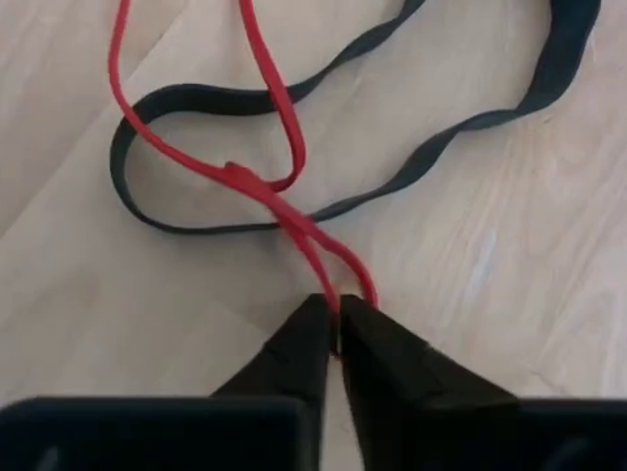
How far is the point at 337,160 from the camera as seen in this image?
0.116m

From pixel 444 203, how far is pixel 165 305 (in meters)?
0.083

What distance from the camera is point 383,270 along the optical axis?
119 millimetres

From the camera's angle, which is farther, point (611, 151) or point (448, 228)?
point (611, 151)

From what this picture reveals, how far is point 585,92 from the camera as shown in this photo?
144 millimetres

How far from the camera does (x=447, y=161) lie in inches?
4.98

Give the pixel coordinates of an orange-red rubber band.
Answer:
[201,155]

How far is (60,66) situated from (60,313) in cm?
5.8

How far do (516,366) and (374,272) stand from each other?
0.055 m

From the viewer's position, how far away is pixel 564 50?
13.8 cm

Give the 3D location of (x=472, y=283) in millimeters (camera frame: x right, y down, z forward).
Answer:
(47, 14, 127)

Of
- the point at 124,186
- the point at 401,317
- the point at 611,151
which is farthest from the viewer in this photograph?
the point at 611,151

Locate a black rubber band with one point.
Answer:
(425, 156)

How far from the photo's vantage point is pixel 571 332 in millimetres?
138

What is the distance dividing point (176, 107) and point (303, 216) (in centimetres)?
4.1

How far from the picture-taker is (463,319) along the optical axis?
126 millimetres

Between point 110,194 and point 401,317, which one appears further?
point 401,317

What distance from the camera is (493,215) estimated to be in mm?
130

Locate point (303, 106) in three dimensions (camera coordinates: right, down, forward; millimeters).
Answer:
(-3, -34, 113)
